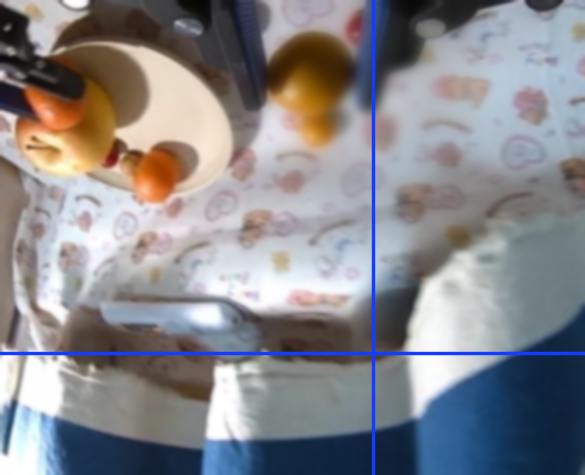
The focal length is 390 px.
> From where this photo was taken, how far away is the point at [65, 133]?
The point at [65, 133] sits about 24.1 cm away.
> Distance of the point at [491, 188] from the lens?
The point at [491, 188] sits about 25.2 cm away.
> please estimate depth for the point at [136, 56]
Estimated at 25.8 cm.
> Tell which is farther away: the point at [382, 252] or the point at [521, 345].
I'd go with the point at [382, 252].
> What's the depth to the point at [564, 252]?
Estimated at 13.3 cm.
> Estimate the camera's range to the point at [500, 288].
The point at [500, 288] sits about 12.5 cm away.
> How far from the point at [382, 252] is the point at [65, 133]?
Close to 24.7 cm.
